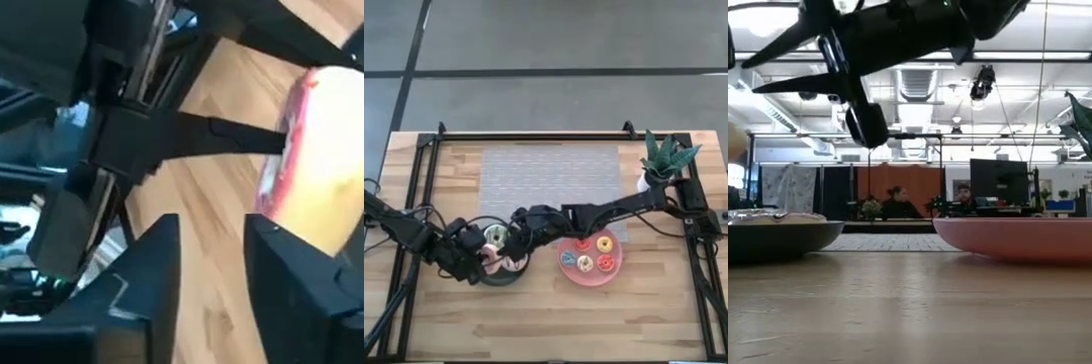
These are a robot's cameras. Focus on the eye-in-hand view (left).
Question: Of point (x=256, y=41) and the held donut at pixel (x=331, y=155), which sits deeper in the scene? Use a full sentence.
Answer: Of point (x=256, y=41) and the held donut at pixel (x=331, y=155), the one farther from the camera is point (x=256, y=41).

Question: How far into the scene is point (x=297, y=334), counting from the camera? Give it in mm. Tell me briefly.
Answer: Point (x=297, y=334) has a depth from the camera of 75 mm.

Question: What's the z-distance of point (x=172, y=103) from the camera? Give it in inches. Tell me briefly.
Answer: In camera coordinates, point (x=172, y=103) has a depth of 16.7 in.

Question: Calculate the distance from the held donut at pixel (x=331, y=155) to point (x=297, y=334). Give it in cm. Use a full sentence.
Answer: The distance separating the held donut at pixel (x=331, y=155) and point (x=297, y=334) is roughly 7.2 cm.

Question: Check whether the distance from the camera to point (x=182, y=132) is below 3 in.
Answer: Nope

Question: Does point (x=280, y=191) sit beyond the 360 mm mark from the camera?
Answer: Nope

